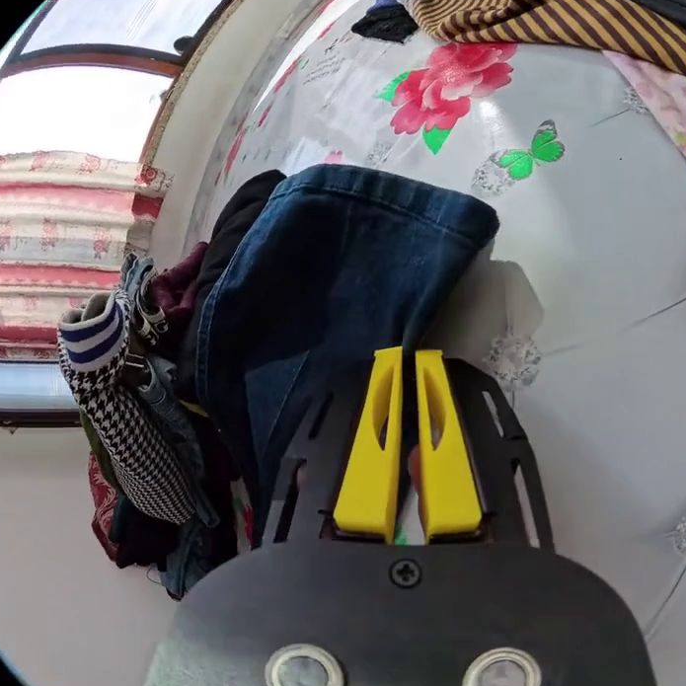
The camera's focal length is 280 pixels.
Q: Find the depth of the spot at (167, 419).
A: about 30.0 cm
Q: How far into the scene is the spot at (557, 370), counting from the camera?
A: about 11.2 cm
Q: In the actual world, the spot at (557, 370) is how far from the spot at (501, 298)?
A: about 5.2 cm
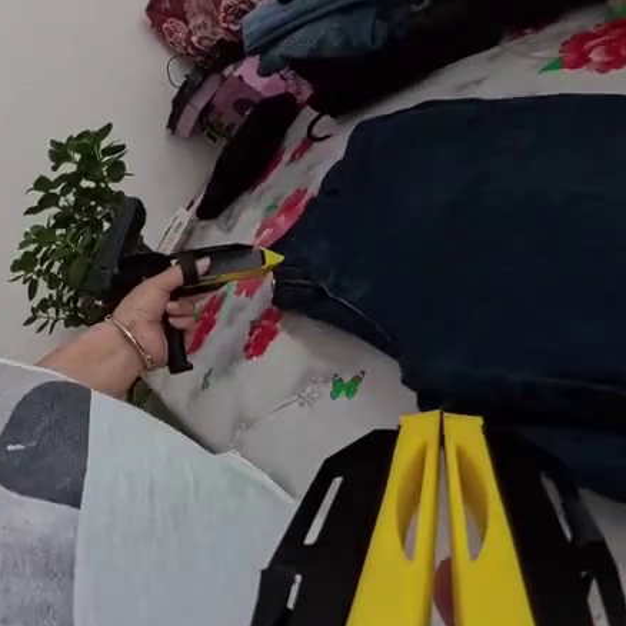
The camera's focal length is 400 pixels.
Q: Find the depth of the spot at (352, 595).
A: about 6.0 cm
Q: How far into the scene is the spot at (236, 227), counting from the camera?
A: about 93.6 cm
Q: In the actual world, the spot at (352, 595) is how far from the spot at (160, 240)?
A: about 143.2 cm
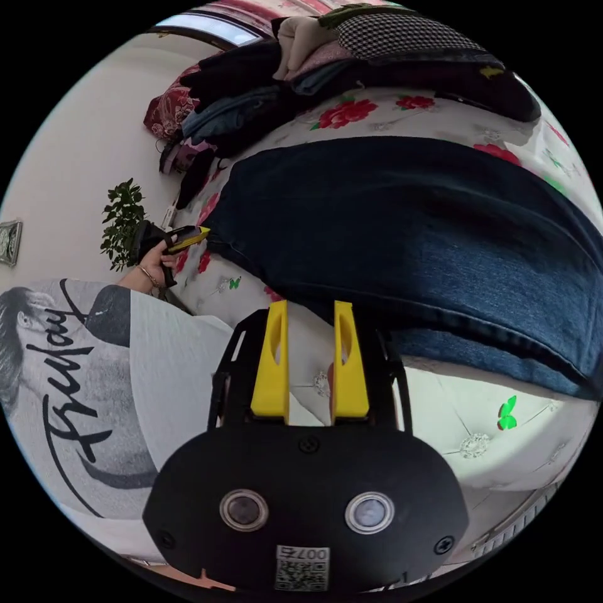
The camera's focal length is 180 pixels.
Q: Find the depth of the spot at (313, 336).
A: about 23.7 cm
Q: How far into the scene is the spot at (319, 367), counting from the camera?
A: about 22.4 cm
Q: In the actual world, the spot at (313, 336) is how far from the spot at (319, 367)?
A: about 4.3 cm
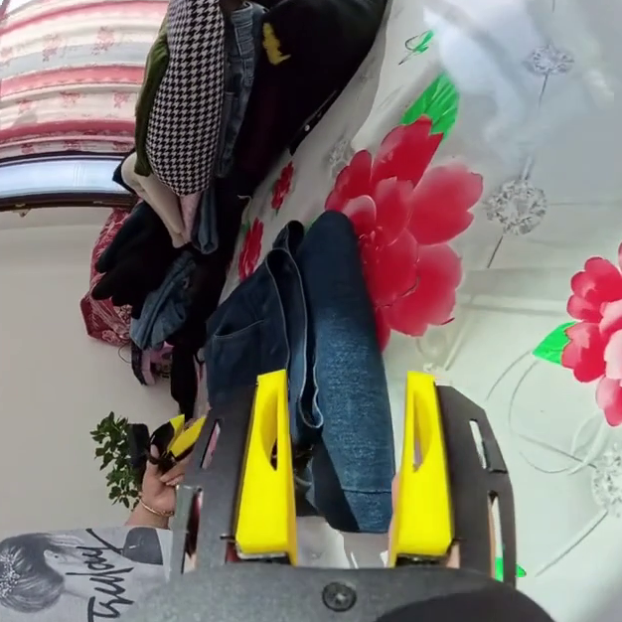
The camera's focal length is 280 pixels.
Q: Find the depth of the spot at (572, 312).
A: about 9.4 cm
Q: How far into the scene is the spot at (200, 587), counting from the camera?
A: about 3.4 cm
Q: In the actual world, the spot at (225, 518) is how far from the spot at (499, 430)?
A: about 13.6 cm
